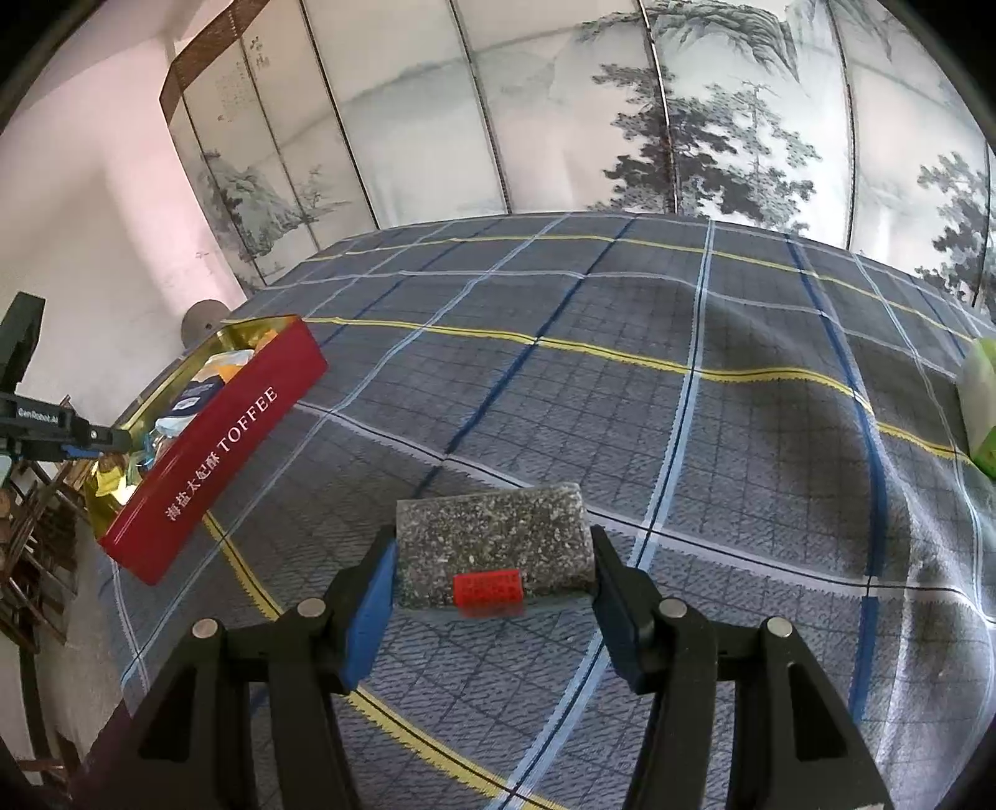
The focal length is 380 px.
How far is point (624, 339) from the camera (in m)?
0.227
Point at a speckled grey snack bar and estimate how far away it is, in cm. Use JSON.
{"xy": [492, 542], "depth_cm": 10.0}
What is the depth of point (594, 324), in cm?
24.5
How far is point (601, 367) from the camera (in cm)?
21.2
